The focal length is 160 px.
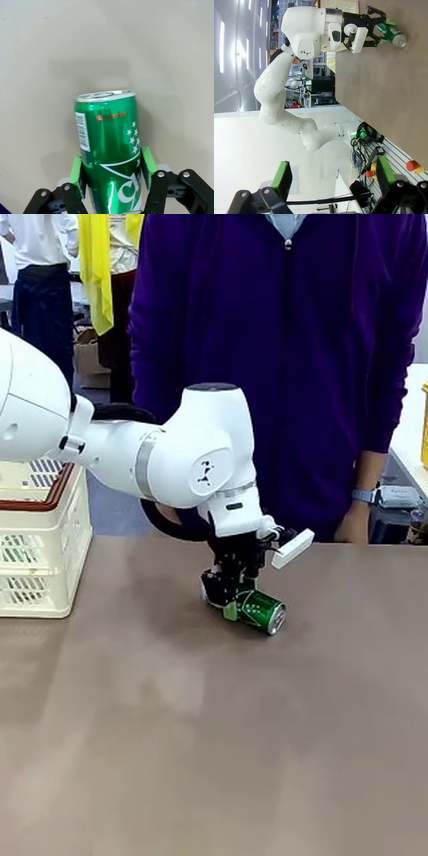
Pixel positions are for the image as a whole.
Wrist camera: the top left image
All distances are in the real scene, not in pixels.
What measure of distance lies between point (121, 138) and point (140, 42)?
0.094m

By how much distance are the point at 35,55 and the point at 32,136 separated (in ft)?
0.283

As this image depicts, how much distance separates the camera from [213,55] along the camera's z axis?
143 mm

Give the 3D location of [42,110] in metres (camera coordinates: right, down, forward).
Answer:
(-0.067, 0.003, 0.158)

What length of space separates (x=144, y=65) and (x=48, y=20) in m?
0.107

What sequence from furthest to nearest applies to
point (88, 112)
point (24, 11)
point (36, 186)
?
1. point (36, 186)
2. point (24, 11)
3. point (88, 112)

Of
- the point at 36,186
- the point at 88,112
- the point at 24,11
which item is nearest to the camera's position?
the point at 88,112

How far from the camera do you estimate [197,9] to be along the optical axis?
134mm

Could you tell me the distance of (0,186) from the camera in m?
0.179

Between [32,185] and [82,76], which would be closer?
[82,76]

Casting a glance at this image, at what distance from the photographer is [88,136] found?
10.7cm

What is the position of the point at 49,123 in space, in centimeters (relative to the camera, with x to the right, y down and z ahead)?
(-5.9, 1.7, 16.0)

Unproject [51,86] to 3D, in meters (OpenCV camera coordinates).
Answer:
(-0.055, -0.020, 0.153)

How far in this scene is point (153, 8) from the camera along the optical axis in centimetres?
13.7

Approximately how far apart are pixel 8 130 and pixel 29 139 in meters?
0.030

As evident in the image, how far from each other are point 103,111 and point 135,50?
3.01 inches

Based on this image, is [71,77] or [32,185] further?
[32,185]

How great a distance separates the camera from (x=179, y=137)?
159 millimetres

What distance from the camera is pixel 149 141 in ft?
0.526

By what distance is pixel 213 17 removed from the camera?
0.135m

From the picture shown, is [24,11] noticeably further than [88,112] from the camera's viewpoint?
Yes

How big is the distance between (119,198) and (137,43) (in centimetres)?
13.6

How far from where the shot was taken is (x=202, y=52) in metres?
0.143
